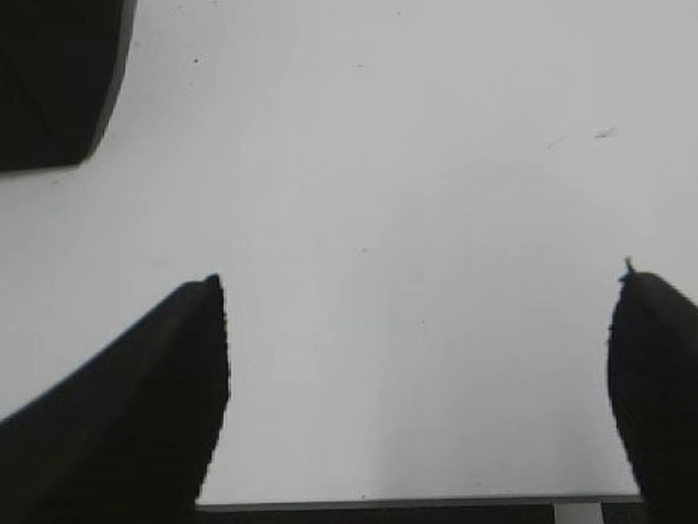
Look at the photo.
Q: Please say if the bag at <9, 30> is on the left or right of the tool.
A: Left.
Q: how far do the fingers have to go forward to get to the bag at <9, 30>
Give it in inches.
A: Approximately 9.5 in.
